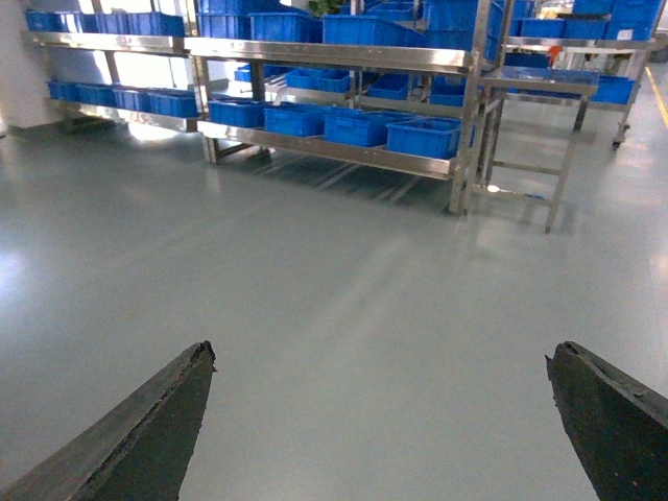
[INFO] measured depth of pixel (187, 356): 92 mm
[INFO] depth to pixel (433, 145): 2248 mm
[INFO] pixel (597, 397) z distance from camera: 84 mm
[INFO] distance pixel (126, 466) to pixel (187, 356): 28 mm
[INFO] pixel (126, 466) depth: 66 mm
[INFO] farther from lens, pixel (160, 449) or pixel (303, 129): Pixel (303, 129)
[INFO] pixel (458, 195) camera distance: 2421 mm
